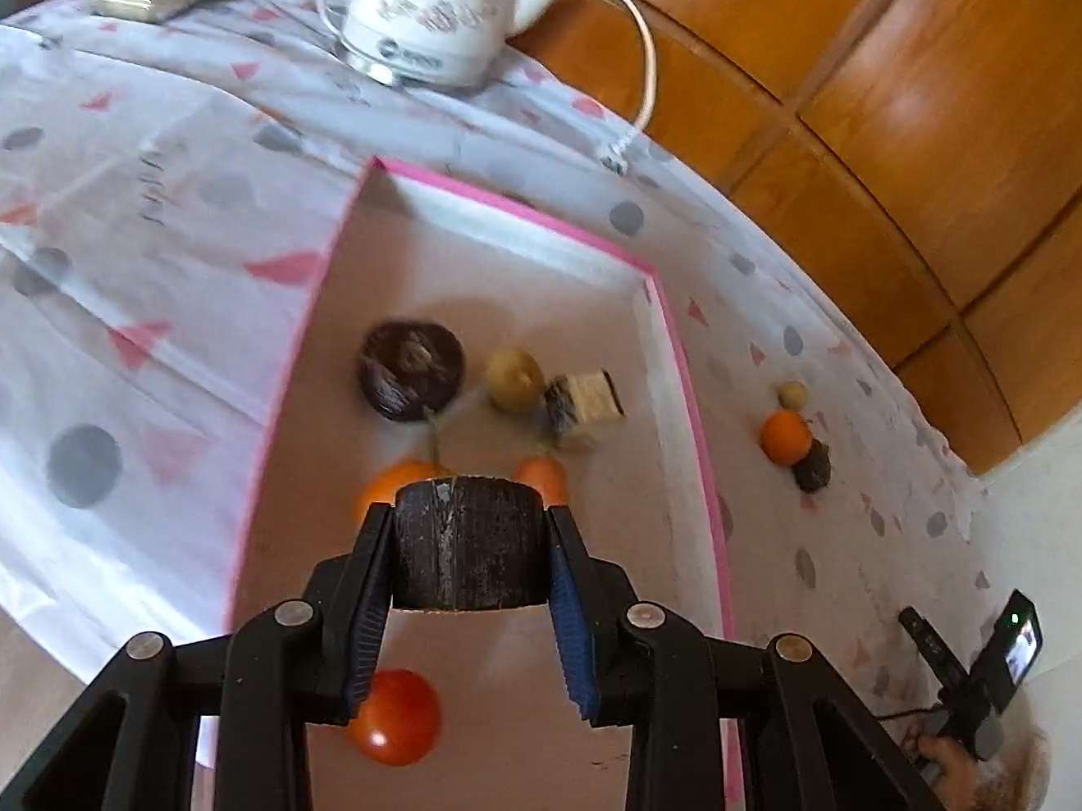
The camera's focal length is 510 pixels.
If the red tomato near (395, 717) and the dark rind were accidentally swapped, on which side of the dark rind would the red tomato near (395, 717) then be, right or left?
(1) right
(2) left
Answer: 1
If the camera focused exactly on the dark rind, would the red tomato near (395, 717) be blurred because it lies in front of the focus or behind the focus?
(1) in front of the focus
(2) behind the focus
Answer: 1
Suppose a leash fixed at the camera lets a toy go as far as the dark chunk at most. Could the toy get to the wrinkled dark round fruit near (412, 368)?
(1) yes
(2) no
Answer: 2
